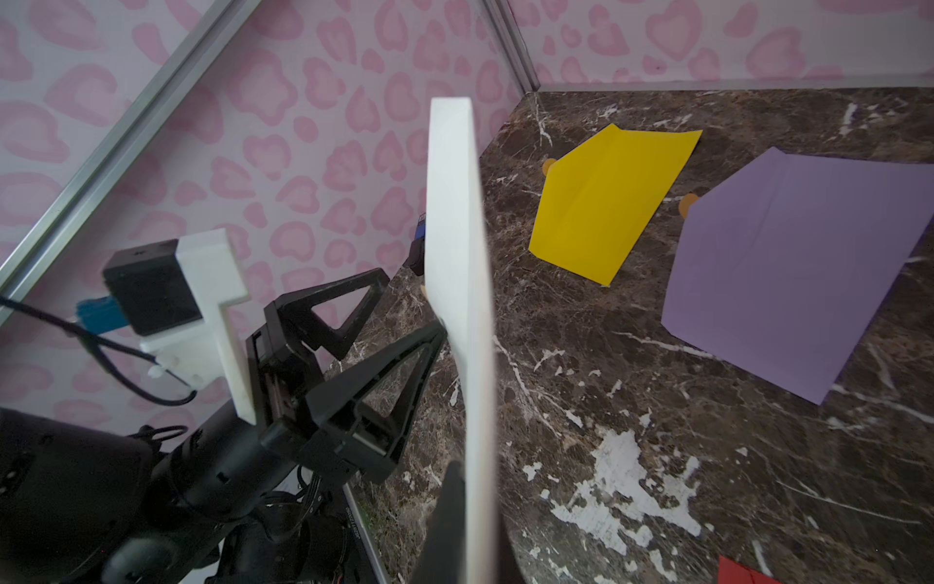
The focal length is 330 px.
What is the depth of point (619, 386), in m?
0.337
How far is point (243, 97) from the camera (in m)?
0.456
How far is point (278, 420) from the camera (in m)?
0.160
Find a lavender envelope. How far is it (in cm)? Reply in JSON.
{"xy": [799, 240], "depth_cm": 30.6}
